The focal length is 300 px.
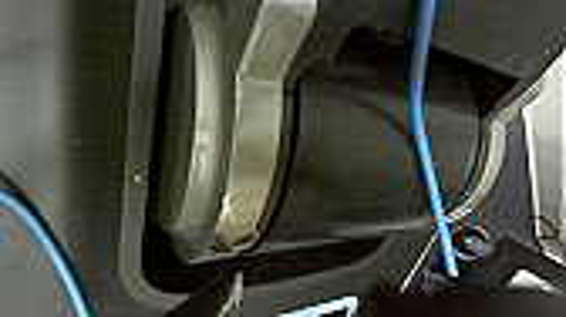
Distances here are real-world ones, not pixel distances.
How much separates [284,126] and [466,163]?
11.1 cm

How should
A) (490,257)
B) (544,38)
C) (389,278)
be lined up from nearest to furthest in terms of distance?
1. (544,38)
2. (389,278)
3. (490,257)

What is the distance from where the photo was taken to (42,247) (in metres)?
0.153

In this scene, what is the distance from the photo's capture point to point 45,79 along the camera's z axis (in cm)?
13.7

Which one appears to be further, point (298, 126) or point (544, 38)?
point (544, 38)

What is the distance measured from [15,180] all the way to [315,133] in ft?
0.467

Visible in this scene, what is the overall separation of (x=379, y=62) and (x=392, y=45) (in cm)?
1.7

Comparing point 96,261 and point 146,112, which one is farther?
point 96,261

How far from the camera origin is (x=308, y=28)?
8.6cm

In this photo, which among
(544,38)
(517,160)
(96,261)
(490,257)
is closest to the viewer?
(544,38)

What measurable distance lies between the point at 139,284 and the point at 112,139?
7.6 cm

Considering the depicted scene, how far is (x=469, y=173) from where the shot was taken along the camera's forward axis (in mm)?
160

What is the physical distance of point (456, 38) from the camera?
0.359ft

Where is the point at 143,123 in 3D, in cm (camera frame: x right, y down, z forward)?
(-5.9, -1.9, 13.0)

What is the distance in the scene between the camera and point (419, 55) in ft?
0.348

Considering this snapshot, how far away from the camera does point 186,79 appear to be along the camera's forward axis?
0.111 m

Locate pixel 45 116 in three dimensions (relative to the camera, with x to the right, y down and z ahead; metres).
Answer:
(-0.109, -0.024, 0.140)

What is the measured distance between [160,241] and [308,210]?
11.3cm

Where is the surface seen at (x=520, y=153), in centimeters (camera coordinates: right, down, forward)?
(93.0, -5.2, 115.4)

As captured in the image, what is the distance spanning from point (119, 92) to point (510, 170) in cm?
140.8

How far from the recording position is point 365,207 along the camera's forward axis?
0.132 m

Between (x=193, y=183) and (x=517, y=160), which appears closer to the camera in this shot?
(x=193, y=183)

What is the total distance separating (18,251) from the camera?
149 mm
